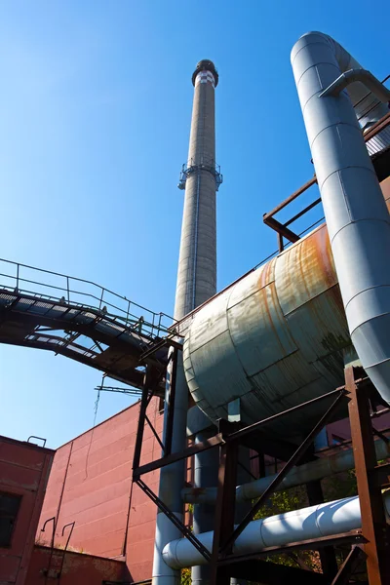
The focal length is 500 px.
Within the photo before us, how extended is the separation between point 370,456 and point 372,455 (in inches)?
2.1

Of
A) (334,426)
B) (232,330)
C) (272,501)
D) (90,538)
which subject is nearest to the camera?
(232,330)

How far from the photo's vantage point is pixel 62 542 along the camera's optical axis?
25453 mm

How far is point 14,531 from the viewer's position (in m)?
12.5

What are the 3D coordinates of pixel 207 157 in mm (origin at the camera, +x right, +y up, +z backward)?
(955, 10579, -39000)

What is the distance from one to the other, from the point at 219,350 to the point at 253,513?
3534mm

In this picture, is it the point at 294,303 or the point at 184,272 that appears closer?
the point at 294,303

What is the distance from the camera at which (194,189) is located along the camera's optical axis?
3656 cm

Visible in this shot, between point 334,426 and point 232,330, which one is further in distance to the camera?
point 334,426

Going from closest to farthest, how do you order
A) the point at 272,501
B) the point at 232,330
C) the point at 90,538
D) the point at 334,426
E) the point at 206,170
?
1. the point at 232,330
2. the point at 272,501
3. the point at 334,426
4. the point at 90,538
5. the point at 206,170

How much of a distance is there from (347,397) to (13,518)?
31.5 ft

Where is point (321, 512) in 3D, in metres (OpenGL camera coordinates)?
(1.99, -3.47, -7.86)

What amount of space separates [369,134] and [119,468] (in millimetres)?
18555

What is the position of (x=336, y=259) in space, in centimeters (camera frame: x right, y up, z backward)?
(225, 52, -788)

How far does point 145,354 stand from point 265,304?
4.95 metres

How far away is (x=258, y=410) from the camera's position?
1046 centimetres

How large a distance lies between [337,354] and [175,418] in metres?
6.25

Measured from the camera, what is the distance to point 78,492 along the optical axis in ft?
84.6

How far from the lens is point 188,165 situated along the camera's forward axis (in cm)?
3878

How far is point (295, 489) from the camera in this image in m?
16.1

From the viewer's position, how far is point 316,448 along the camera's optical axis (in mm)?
13375

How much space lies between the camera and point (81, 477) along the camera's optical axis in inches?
1029

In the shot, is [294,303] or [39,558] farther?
[39,558]
